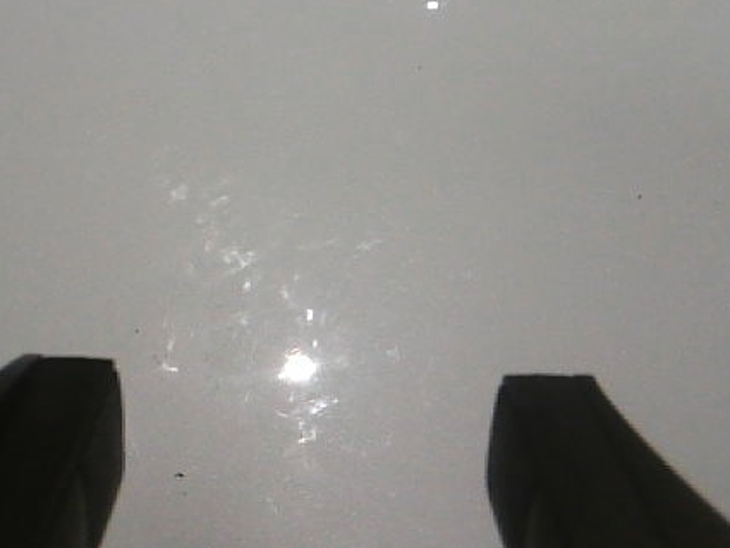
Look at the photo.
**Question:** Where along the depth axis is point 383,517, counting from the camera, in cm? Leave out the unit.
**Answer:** 31.1

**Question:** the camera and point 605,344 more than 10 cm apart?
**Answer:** Yep.

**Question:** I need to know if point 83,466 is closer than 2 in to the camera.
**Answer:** Nope.

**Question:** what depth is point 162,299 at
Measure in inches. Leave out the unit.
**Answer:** 14.7

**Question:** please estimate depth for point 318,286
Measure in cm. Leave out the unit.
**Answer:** 37.3

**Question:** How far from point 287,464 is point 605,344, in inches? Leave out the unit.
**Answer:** 5.4

